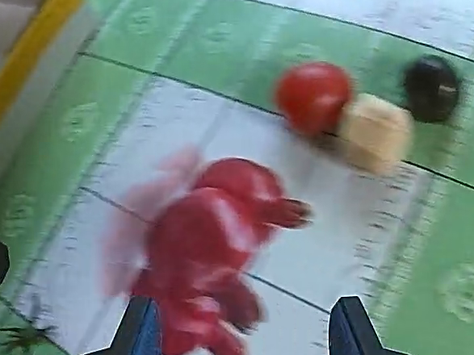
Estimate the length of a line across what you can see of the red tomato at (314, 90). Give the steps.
True size ≈ 3.1 cm
Edge pixels: (294, 131), (328, 63)
Size in the image = √((328 − 294)² + (131 − 63)²) = 76 px
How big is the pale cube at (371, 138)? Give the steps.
True size ≈ 2.8 cm
Edge pixels: (358, 168), (389, 102)
Size in the image = √((389 − 358)² + (168 − 102)²) = 73 px
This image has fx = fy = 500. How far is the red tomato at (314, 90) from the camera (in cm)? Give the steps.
Distance from the camera = focal length × true size ÷ size in the image = 500 × 3.1 ÷ 76 = 20.4 cm
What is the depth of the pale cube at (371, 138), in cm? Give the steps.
Distance from the camera = focal length × true size ÷ size in the image = 500 × 2.8 ÷ 73 = 19.2 cm
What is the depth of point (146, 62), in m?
0.26
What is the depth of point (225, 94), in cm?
23.3
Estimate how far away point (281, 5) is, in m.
0.25
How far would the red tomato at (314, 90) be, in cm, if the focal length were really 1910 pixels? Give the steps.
Distance from the camera = focal length × true size ÷ size in the image = 1910 × 3.1 ÷ 76 = 77.9 cm
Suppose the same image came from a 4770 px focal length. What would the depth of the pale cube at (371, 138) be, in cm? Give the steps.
Distance from the camera = focal length × true size ÷ size in the image = 4770 × 2.8 ÷ 73 = 183.0 cm
